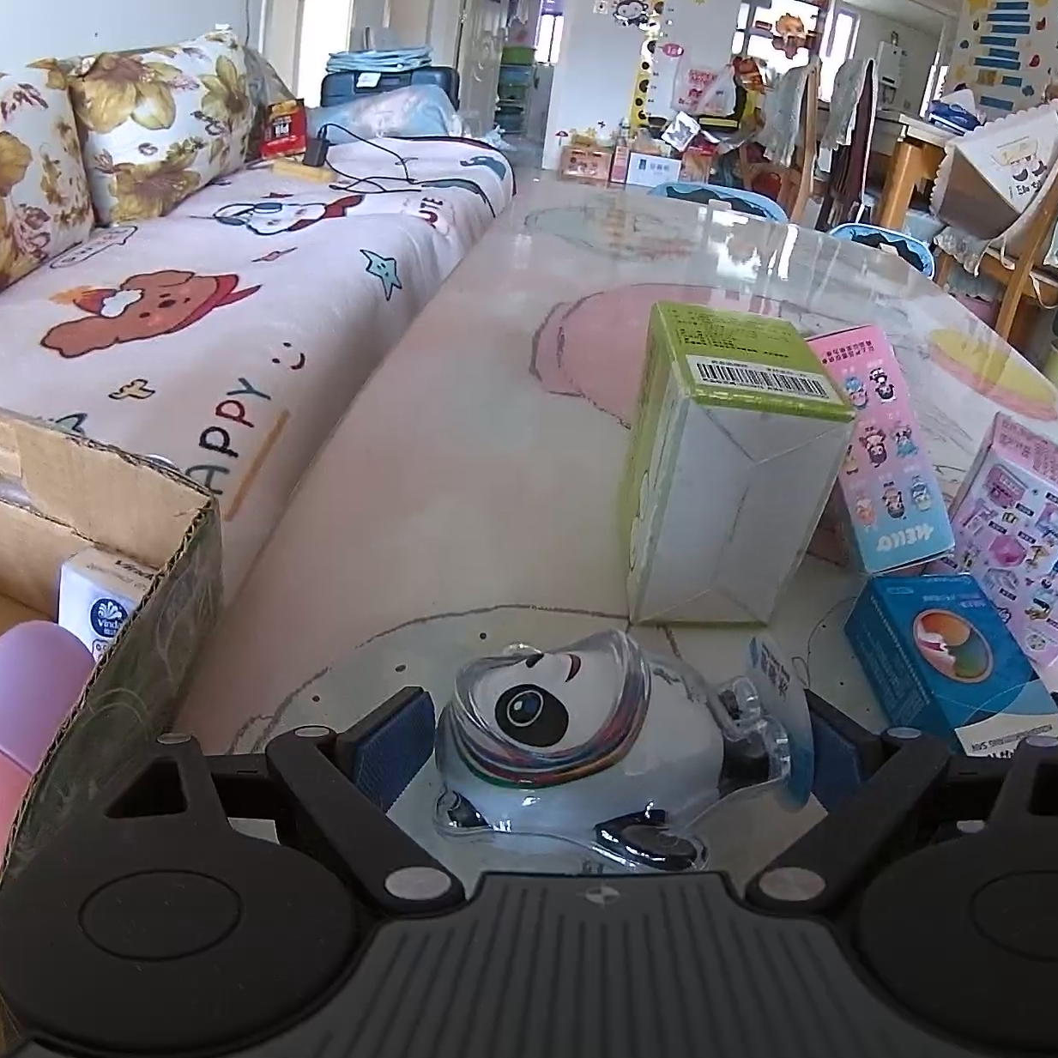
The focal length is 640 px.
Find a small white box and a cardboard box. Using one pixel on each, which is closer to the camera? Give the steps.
Small white box: at (646, 168), depth ≈ 324.3 cm
Cardboard box: at (741, 427), depth ≈ 14.5 cm
Compare the depths: 14.5 < 324.3
Closer: cardboard box
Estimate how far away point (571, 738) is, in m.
0.108
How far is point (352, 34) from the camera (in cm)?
178.9
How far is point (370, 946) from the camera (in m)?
0.050
